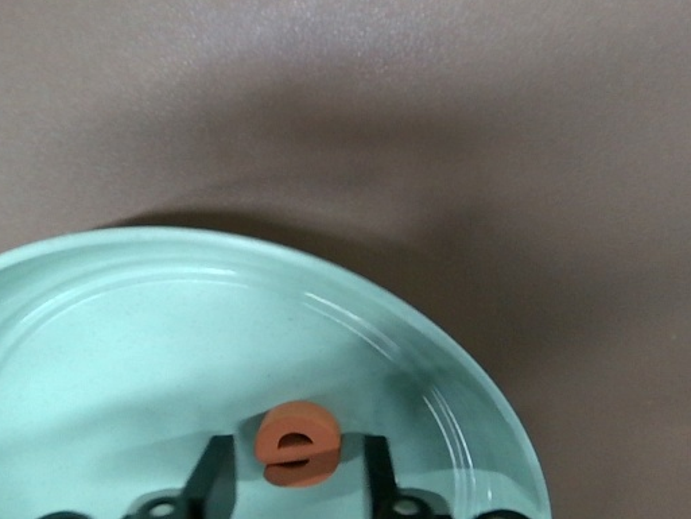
**Question:** Is the green plate at x=57, y=343 less than 200mm away from the gripper tips or not? (yes/no)
**Answer:** Yes

